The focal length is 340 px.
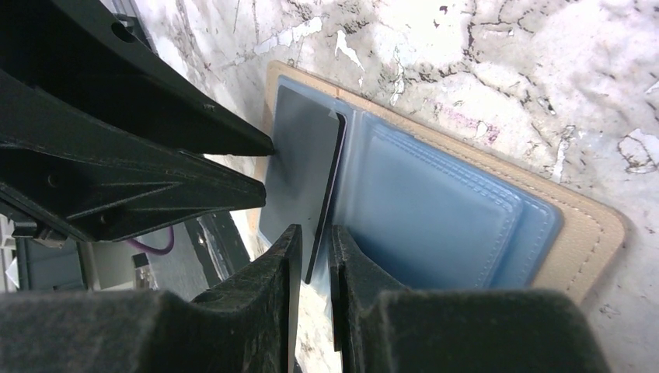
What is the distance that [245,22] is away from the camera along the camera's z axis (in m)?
0.190

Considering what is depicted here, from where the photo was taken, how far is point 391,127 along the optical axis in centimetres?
11.9

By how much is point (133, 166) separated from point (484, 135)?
0.392 ft

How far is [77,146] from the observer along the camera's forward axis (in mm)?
111

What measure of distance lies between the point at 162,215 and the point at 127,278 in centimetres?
206.0

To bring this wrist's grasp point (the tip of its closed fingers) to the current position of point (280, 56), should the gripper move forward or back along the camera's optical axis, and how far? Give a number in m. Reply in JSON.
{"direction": "forward", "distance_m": 0.019}

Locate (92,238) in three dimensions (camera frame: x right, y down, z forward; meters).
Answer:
(-0.107, 0.022, 0.149)

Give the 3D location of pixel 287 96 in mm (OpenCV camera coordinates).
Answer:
(-22, -45, 164)

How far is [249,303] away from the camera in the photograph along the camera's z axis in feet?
0.213

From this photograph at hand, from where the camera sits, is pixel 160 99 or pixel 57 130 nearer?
pixel 57 130

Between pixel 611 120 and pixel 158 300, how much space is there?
0.091 meters

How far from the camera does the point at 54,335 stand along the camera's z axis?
0.031 metres

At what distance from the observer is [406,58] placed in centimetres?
11.1

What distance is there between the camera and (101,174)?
134 mm

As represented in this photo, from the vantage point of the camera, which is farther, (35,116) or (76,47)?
(76,47)

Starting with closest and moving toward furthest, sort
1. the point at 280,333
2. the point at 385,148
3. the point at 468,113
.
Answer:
1. the point at 280,333
2. the point at 468,113
3. the point at 385,148

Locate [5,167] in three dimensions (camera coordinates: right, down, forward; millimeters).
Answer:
(-110, -7, 112)

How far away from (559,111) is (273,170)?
0.441 feet

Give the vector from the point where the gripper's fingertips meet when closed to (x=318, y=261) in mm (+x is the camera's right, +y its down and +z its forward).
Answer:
(0, 18, 17)

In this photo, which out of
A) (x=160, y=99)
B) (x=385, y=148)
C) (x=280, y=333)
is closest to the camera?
(x=280, y=333)

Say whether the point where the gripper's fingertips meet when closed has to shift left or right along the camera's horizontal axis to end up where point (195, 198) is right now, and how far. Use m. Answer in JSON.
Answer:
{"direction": "left", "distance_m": 0.054}

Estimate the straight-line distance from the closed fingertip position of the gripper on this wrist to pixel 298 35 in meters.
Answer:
0.089

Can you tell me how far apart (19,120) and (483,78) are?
13.6 centimetres

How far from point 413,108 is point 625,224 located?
64mm

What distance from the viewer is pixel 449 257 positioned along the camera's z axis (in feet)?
0.349

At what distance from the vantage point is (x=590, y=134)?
2.97 inches
